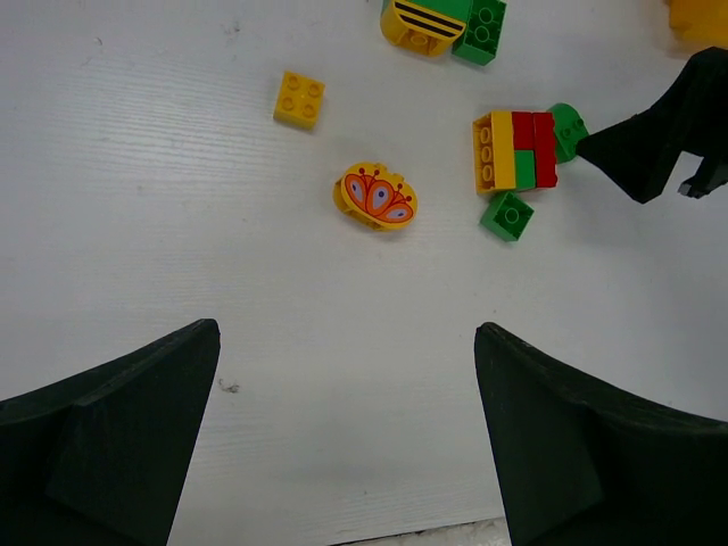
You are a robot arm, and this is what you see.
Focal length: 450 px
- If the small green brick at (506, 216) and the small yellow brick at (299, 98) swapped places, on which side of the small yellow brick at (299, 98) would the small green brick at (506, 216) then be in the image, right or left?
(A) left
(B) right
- A
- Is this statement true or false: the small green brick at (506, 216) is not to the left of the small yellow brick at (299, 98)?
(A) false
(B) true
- B
